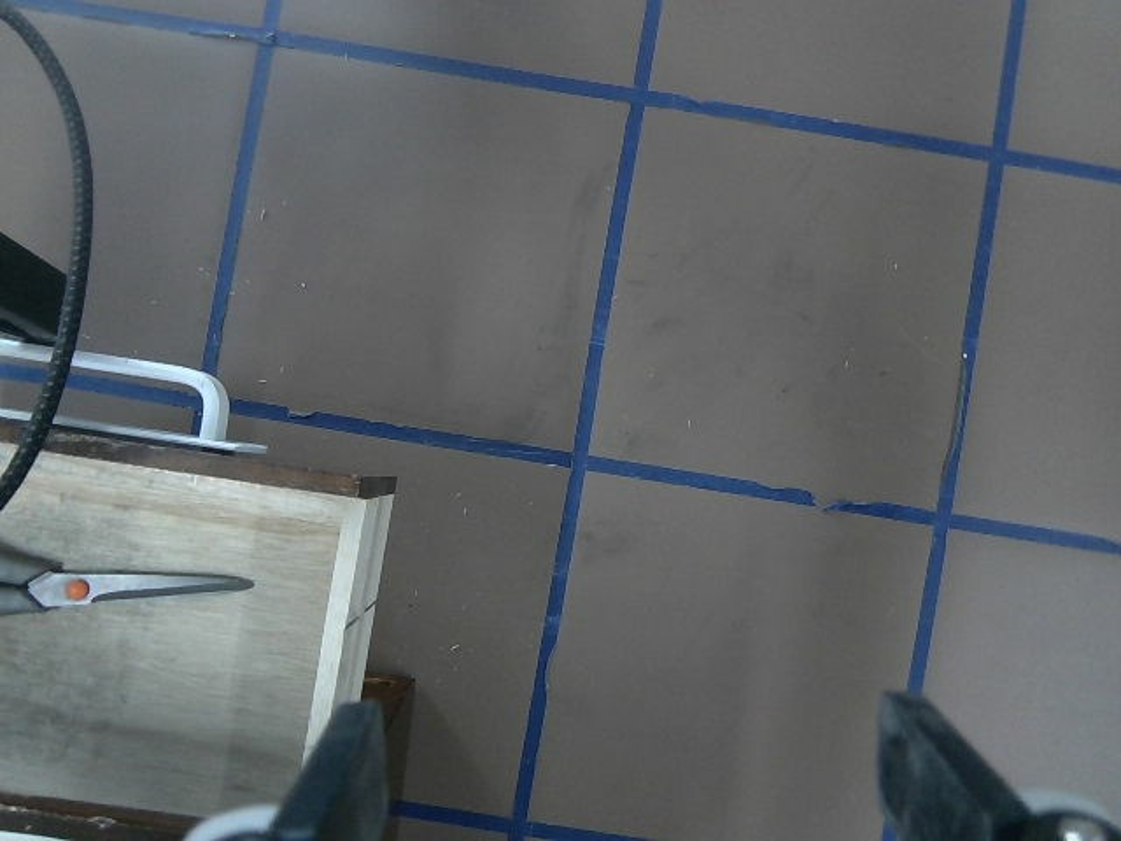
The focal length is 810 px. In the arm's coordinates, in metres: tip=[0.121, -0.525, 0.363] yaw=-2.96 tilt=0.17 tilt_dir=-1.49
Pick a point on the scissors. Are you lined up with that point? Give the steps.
Scissors: pixel (32, 586)
Where the gripper would land: (579, 550)
Offset right in the image ≈ -0.257 m
Offset up in the image ≈ 0.002 m
Image right, in the arm's axes = (cos(yaw), sin(yaw)) = (cos(-2.96), sin(-2.96)) = (-0.984, -0.181)
Image up, in the arm's axes = (-sin(yaw), cos(yaw)) = (0.181, -0.984)
Move = offset right × image right + offset up × image up = -0.257 × (-0.984, -0.181) + 0.002 × (0.181, -0.984) = (0.253, 0.045) m
Goal = tip + move = (0.121, -0.525) + (0.253, 0.045) = (0.374, -0.480) m
Distance to move = √(0.253² + 0.045²) = 0.257 m
Lined up (within 0.02 m)? 0.257 ≥ 0.02, so no
